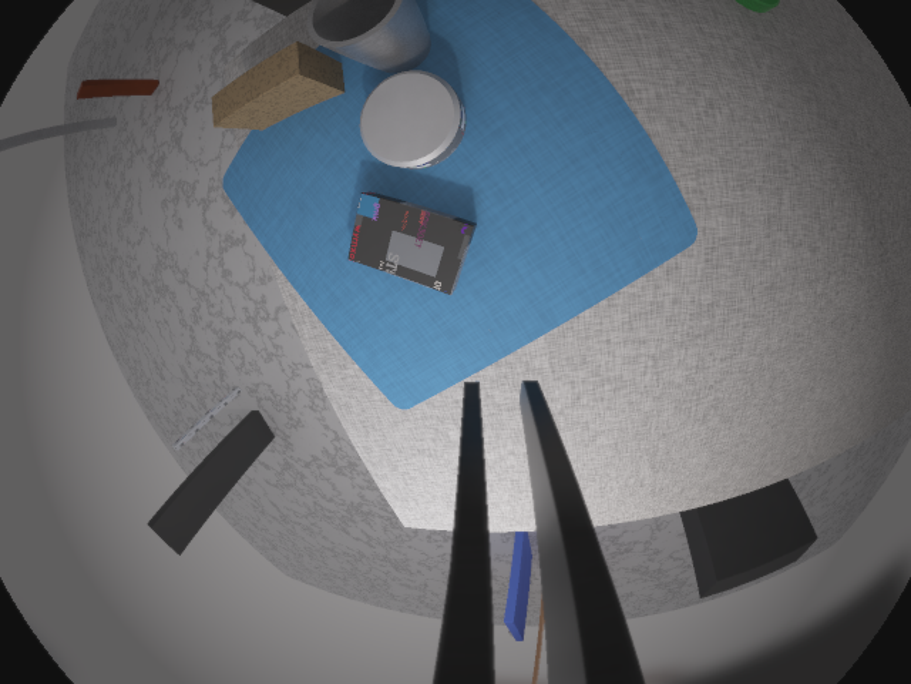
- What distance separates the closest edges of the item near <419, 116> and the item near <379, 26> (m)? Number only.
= 0.009
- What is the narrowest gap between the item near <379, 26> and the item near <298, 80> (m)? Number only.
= 0.025
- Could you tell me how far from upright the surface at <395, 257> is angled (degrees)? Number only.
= 90
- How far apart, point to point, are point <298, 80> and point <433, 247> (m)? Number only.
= 0.189
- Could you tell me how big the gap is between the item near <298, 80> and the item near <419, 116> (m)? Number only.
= 0.044
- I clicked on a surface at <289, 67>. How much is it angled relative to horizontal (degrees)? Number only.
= 0
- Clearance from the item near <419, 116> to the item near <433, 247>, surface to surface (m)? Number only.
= 0.030
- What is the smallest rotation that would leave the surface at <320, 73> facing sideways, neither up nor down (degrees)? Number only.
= 0
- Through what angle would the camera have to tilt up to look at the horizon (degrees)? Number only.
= 61
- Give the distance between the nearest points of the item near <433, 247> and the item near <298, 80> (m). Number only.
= 0.108
